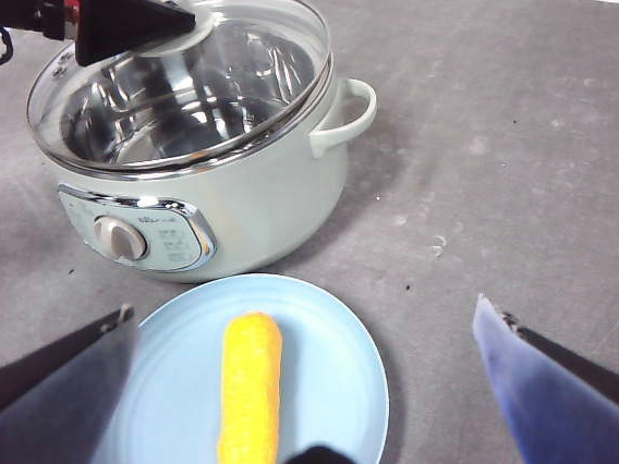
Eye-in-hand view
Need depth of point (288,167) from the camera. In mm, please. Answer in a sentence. The estimated depth of point (288,167) from the camera is 351 mm.
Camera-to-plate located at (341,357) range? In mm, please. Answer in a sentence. In camera coordinates, the plate located at (341,357) has a depth of 356 mm.
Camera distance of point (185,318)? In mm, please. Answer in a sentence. By my estimate, point (185,318) is 387 mm from the camera.
